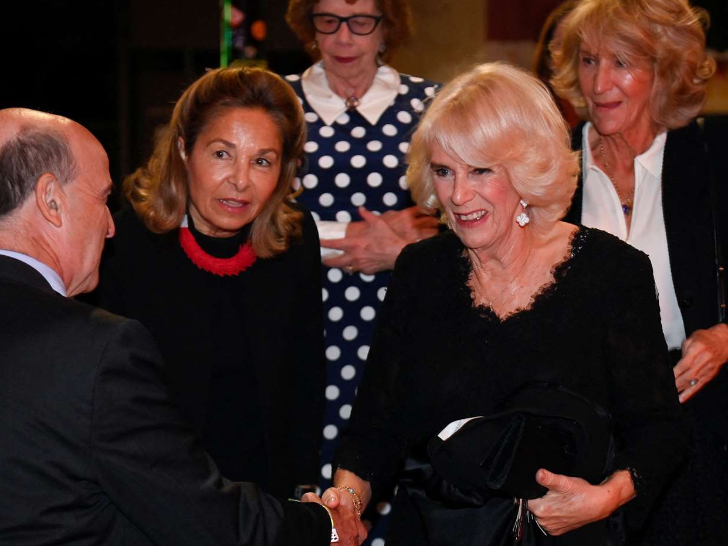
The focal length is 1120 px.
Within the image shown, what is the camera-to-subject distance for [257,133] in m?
3.11

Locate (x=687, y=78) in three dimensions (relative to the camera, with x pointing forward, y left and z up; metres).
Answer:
(3.21, -0.92, 0.55)

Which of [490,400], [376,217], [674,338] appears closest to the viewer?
[490,400]

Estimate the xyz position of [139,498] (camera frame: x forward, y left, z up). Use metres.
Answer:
(2.03, 0.41, -0.41)

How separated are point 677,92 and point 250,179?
124 centimetres

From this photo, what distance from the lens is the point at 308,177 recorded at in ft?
12.4

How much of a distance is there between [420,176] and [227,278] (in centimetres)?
68

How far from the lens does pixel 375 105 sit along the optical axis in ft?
12.6

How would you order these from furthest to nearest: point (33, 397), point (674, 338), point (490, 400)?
point (674, 338) > point (490, 400) > point (33, 397)

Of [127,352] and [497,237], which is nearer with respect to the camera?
[127,352]

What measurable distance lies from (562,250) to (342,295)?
1298mm

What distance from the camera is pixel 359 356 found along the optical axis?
148 inches

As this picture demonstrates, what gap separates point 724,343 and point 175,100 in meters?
1.81

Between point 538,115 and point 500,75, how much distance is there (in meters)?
0.13

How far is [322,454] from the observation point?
3.75 metres

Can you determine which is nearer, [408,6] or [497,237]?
[497,237]

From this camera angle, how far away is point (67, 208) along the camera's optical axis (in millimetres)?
2125

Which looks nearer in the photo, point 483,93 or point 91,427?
point 91,427

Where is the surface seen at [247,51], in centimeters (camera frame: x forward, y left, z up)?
(653, 68, 129)

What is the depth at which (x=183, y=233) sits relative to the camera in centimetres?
313

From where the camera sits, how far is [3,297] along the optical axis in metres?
2.00

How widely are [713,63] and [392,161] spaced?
1.08 meters

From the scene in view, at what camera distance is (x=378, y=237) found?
3633 millimetres
